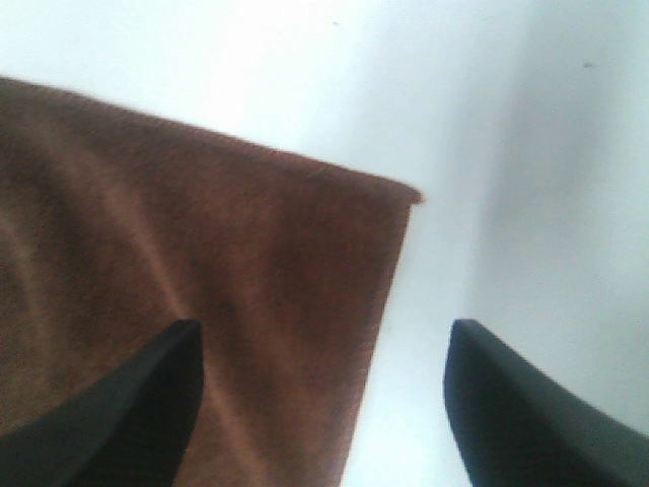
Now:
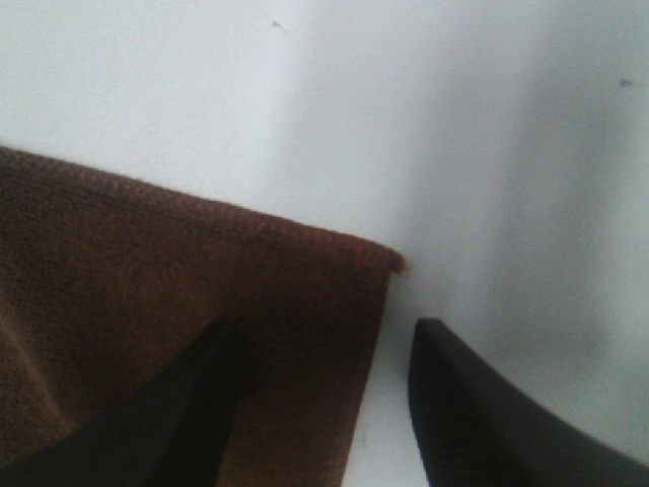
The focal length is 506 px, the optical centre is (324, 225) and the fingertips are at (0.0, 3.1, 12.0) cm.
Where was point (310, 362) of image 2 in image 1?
[353, 270]
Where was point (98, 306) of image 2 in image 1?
[206, 226]
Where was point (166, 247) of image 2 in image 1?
[253, 183]
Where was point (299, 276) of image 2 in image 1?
[346, 206]
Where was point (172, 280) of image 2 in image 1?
[257, 208]
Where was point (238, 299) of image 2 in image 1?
[302, 223]
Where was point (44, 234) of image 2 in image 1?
[170, 174]
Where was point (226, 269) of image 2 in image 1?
[294, 200]
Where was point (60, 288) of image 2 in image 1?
[180, 213]
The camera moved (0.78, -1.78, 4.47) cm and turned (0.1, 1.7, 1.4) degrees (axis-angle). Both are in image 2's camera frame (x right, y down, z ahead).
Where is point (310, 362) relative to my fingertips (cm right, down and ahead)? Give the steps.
Same point in image 1: (353, 270)
Lens distortion: small
Without the rotation = (353, 270) rotated by (-0.1, -1.7, -1.4) degrees = (339, 270)
Disparity in y = 270 - 362 = -92 px
Pixels from centre = 270 - 225 = 45 px
Depth = (focal length · move down - pixels from centre · move ahead) / disparity = (506 · (-1.78) - 45 · 4.47) / (-92) = (-900.68 - 201.15) / (-92) = -1101.83 / (-92) = 12.0 cm
Right of the camera = (x - centre x) · depth / focal length = (310 - 324) · 12.0 / 506 = -0.3 cm
Down from the camera = (y - centre y) · depth / focal length = (362 - 225) · 12.0 / 506 = 3.2 cm
From the fingertips = (right, down, depth) - fingertips = (-0.3, 3.2, 12.0) - (0.0, 3.1, 12.0) = (-0.3, 0.1, 0.0) cm
Between the fingers? yes
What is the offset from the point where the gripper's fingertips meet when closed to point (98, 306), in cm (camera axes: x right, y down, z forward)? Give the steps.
Same point in image 1: (206, 226)
Lens distortion: small
Without the rotation = (206, 226) rotated by (-0.1, -1.7, -1.4) degrees = (190, 230)
Disparity in x = 190 - 98 = 92 px
Pixels from centre = 190 - 324 = -134 px
Depth = (focal length · move right - pixels from centre · move ahead) / disparity = (506 · 0.78 - (-134) · 4.47) / 92 = (394.68 - (-598.98)) / 92 = 993.66 / 92 = 10.8 cm
Right of the camera = (x - centre x) · depth / focal length = (98 - 324) · 10.8 / 506 = -4.8 cm
Down from the camera = (y - centre y) · depth / focal length = (306 - 225) · 10.8 / 506 = 1.7 cm
From the fingertips = (right, down, depth) - fingertips = (-4.8, 1.7, 10.8) - (0.0, 3.1, 12.0) = (-4.8, -1.4, -1.2) cm
Between the fingers? maybe
